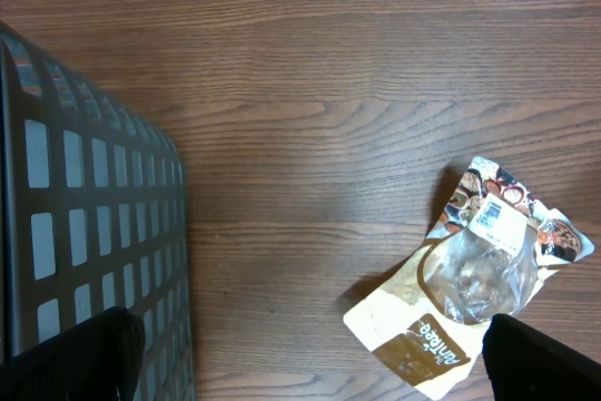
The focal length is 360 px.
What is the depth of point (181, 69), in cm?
37.5
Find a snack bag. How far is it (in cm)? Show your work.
Position in the image: (500, 243)
Endpoints: (395, 371), (537, 200)
Size in pixels = √((537 - 395)² + (371 - 200)²) = 222 px
Physical size ≈ 20.9 cm
Distance = focal length × physical size / size in pixels = 360 × 20.9 / 222 = 33.9 cm
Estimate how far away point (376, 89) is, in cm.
36.7
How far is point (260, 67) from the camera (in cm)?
37.1
